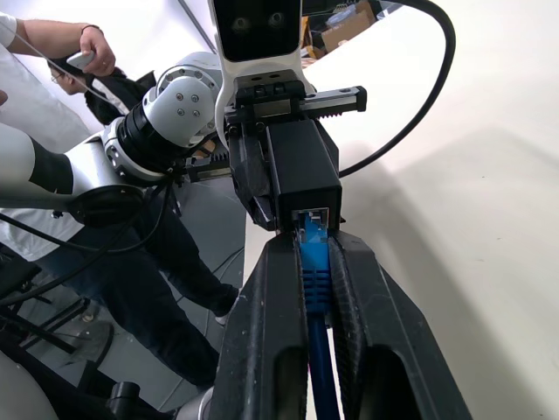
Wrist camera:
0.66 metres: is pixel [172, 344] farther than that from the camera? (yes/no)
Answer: yes
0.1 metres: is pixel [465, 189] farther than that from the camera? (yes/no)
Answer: yes
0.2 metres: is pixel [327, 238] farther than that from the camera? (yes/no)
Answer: no
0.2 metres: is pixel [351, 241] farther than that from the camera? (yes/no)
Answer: no
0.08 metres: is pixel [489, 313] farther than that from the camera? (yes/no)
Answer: yes
